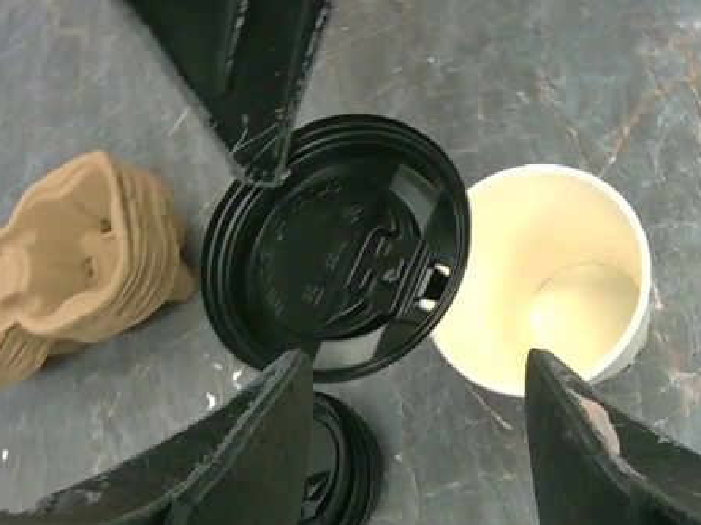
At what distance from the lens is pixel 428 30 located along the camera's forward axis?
0.44 meters

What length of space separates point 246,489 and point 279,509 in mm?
23

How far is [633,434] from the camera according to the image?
0.09 metres

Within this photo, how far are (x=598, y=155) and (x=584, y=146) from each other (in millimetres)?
10

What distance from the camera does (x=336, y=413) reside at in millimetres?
353

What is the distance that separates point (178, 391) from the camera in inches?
18.63

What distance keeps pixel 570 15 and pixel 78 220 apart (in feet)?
1.12

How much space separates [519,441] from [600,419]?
0.26 meters

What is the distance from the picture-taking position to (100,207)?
0.47 m

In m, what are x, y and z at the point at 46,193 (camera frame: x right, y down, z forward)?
(-0.194, -0.044, 0.466)

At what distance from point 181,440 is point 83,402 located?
458 millimetres

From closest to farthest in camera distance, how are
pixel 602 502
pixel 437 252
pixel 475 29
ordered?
pixel 602 502
pixel 437 252
pixel 475 29

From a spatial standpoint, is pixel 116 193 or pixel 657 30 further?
pixel 116 193

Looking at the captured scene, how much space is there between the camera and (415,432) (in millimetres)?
376

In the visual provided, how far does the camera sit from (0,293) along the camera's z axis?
0.46m

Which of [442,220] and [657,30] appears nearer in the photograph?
[442,220]

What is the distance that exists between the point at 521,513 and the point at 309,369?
0.24 m

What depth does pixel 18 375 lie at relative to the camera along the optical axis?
0.49 meters

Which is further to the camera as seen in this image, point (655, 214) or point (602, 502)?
point (655, 214)

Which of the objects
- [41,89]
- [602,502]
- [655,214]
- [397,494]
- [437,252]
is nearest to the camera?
[602,502]

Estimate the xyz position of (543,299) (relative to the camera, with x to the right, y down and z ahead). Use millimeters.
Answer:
(102, 20, 351)

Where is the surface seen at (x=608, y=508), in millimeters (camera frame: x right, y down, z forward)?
(30, 29, 76)

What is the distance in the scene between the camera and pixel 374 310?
0.22m
